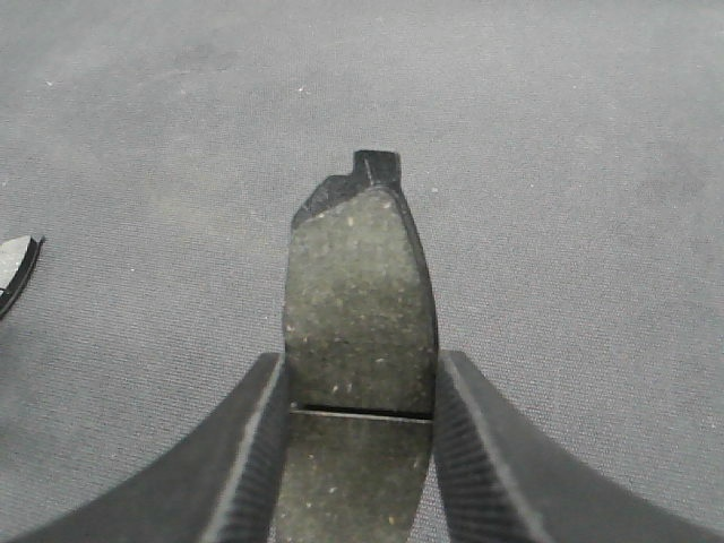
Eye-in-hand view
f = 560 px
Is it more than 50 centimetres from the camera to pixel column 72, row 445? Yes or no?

no

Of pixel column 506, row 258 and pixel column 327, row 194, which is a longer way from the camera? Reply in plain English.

Pixel column 506, row 258 is further away.

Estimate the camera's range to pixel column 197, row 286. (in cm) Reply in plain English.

Pixel column 197, row 286 sits about 39.8 centimetres away.

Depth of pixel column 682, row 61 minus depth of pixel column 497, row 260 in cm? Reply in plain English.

The gap is 8.6 centimetres.

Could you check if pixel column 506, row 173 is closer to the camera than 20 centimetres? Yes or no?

no

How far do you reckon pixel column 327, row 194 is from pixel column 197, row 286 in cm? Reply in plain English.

Just about 29.3 centimetres.

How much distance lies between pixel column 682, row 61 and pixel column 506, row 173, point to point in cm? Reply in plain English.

It comes to 18.8 centimetres.

